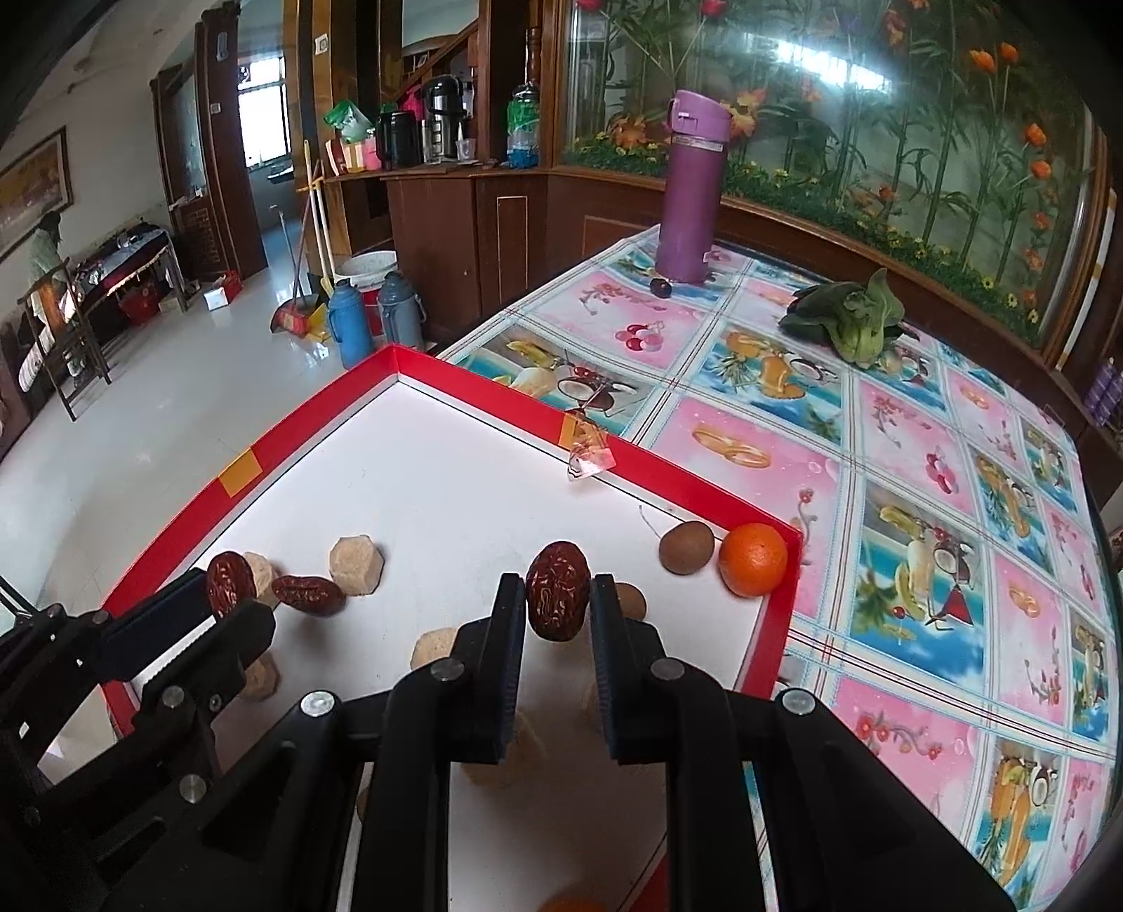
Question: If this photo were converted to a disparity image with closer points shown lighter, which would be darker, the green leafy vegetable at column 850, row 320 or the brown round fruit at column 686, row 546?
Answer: The green leafy vegetable

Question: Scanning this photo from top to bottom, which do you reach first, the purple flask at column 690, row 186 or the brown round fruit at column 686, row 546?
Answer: The purple flask

